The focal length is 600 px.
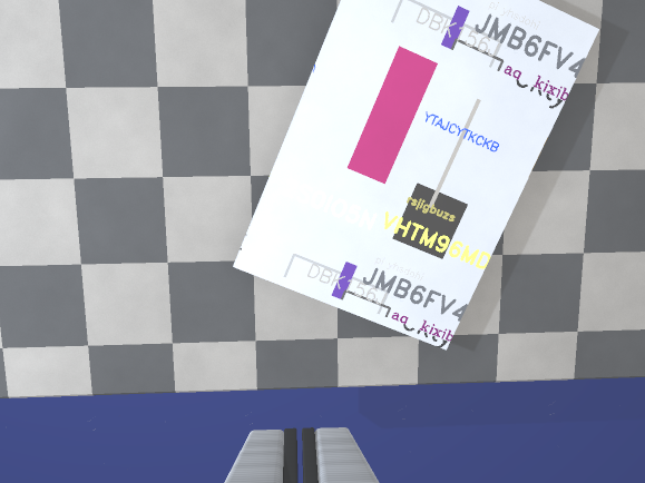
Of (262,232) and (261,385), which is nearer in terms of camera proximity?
(262,232)

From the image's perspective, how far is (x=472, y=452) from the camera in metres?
1.425

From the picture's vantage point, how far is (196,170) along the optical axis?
1.338 feet

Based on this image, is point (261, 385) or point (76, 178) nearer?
point (76, 178)

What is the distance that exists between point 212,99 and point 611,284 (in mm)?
317

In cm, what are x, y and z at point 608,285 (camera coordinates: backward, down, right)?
(-44.5, 3.2, 21.1)

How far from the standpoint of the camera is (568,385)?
1410 mm

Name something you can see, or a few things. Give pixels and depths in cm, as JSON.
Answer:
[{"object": "book", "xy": [413, 146], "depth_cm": 40.3}]

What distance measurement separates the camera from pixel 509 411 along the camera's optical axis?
4.632ft

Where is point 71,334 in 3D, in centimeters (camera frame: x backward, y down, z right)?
(-42.3, 6.6, -17.9)

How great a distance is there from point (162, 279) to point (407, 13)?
0.244 meters

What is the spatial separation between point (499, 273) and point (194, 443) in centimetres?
111.7

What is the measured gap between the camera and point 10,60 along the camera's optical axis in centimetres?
38.6

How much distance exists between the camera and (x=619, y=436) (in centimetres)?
144.5

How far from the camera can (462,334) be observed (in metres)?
0.444

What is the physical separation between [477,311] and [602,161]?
0.451 feet

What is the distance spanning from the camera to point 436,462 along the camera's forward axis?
4.670 feet
